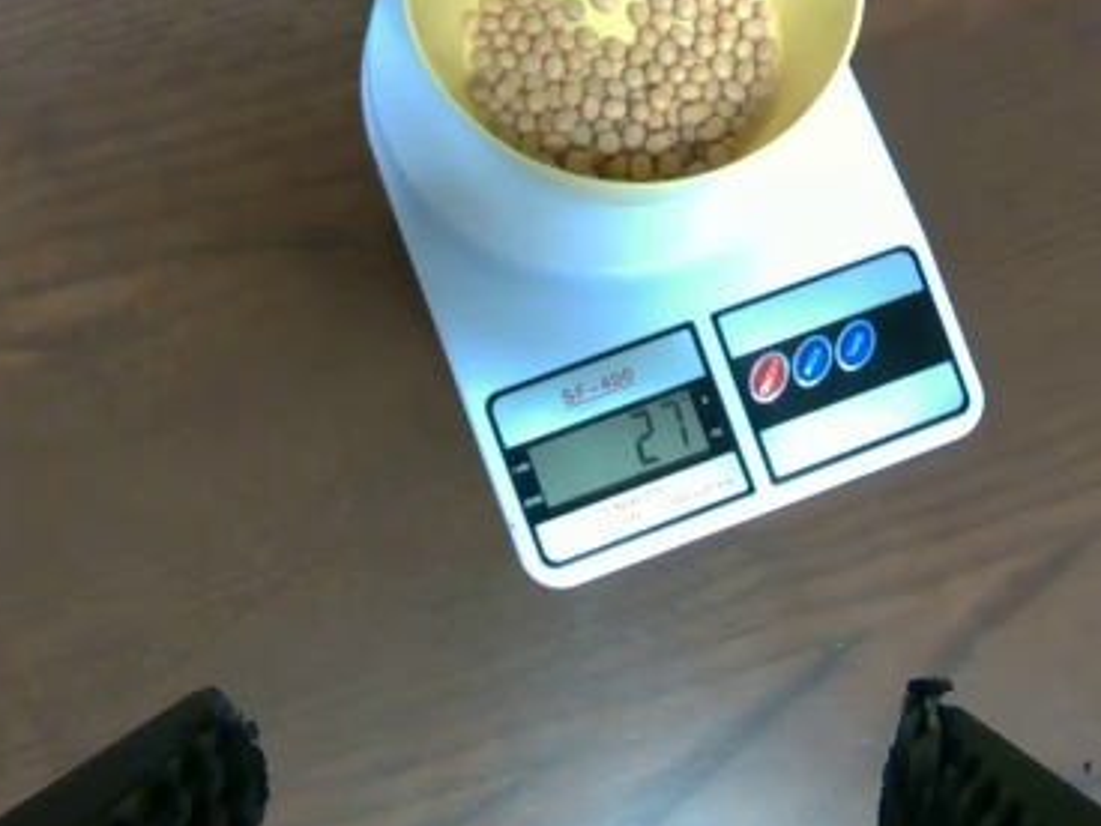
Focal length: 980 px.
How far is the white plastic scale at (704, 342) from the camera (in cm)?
30.7
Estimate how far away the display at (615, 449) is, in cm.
29.2
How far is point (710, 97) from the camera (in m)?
0.282
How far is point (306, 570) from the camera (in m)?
0.303
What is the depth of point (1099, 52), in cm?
33.7
